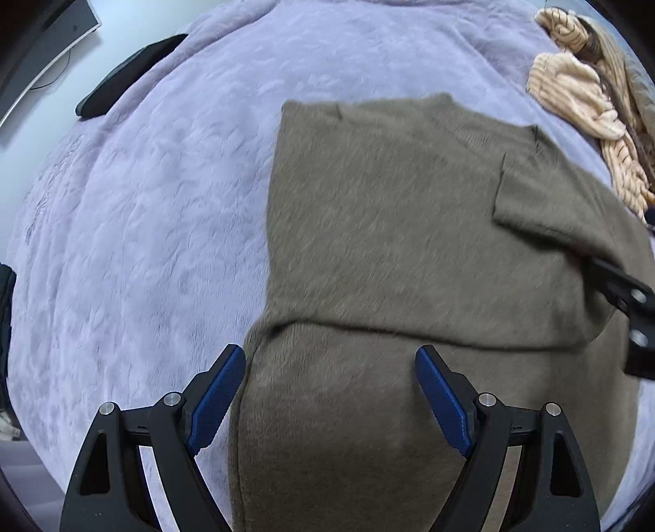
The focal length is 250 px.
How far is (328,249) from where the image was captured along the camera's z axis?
0.452 ft

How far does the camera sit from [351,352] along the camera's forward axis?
0.406ft

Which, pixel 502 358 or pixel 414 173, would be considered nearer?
pixel 502 358

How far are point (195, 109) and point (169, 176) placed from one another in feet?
0.33

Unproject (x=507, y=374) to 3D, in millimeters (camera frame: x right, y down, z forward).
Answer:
(104, 56, 114)

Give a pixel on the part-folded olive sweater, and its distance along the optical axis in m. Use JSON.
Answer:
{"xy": [389, 229], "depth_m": 0.142}

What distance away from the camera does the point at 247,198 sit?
15.7cm

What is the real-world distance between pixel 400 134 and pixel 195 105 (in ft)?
0.73

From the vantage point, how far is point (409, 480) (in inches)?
3.96

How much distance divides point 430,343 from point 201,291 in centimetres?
13.5

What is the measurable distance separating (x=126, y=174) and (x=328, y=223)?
22.5 cm

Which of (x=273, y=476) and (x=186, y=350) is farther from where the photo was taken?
(x=186, y=350)

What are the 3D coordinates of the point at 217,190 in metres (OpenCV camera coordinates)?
(-0.081, -0.064, 0.162)

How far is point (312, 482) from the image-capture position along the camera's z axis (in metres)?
0.10

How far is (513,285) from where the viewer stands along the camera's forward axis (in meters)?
0.13

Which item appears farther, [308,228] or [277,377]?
[308,228]

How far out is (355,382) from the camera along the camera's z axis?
11.9cm

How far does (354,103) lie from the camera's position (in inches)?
7.22
